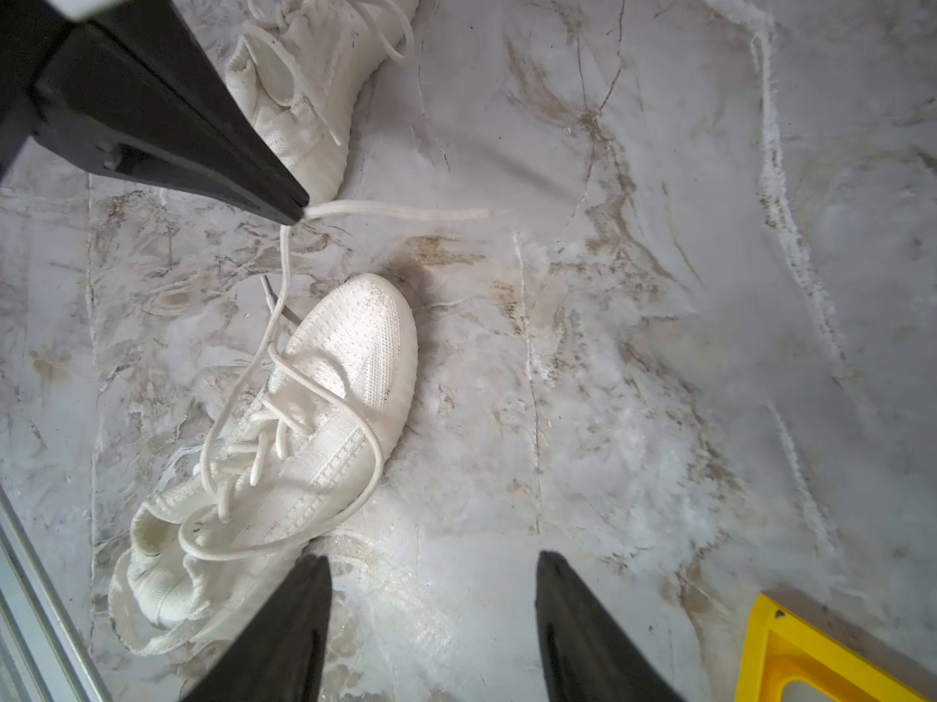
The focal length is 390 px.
L/R of the yellow block w.r.t. gripper	Right
Hand cam up/down from the gripper axis for the yellow block	Down
range to the yellow block	0.172 meters
